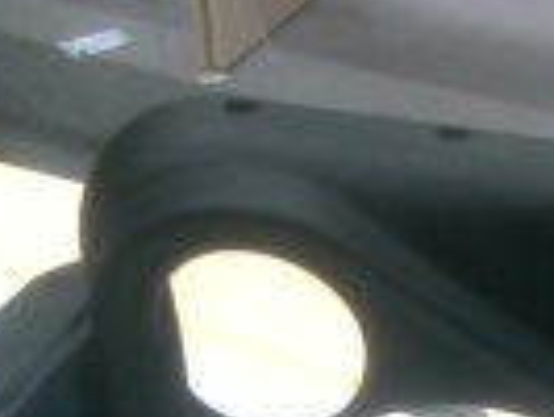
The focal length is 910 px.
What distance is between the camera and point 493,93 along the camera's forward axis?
5.949 ft

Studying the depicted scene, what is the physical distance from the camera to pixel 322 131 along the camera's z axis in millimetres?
78

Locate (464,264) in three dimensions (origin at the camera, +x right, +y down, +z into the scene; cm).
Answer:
(1.5, 0.5, 7.3)

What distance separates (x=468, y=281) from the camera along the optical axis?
73mm

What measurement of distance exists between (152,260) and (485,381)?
0.03 metres

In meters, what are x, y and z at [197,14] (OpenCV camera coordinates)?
(-0.146, -0.377, 1.822)

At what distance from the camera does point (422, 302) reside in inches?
2.87

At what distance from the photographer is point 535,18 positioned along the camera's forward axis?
81.64 inches

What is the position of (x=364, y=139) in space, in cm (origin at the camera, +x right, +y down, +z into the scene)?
(0.8, -0.6, 7.6)

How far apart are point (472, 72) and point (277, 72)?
40.7 cm

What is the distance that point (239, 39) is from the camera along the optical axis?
6.253 feet

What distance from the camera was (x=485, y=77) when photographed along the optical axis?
1866mm

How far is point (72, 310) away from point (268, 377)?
25.9cm

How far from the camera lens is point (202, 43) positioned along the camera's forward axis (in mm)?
1858

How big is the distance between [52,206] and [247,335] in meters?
0.14

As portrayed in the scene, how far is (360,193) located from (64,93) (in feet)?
5.93

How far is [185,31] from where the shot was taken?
6.706ft
